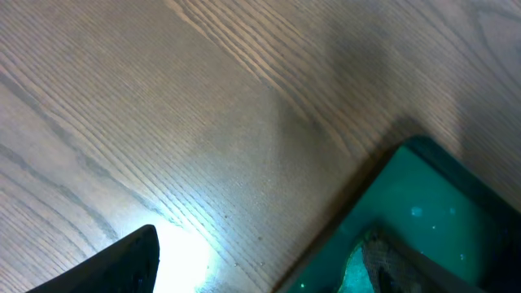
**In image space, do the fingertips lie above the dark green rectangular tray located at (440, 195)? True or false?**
false

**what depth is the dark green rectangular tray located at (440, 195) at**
about 30.4 cm

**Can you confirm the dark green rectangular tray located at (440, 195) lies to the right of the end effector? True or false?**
true

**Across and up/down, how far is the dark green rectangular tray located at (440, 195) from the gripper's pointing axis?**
right 20.7 cm, down 11.3 cm

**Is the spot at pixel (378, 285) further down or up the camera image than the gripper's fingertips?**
down

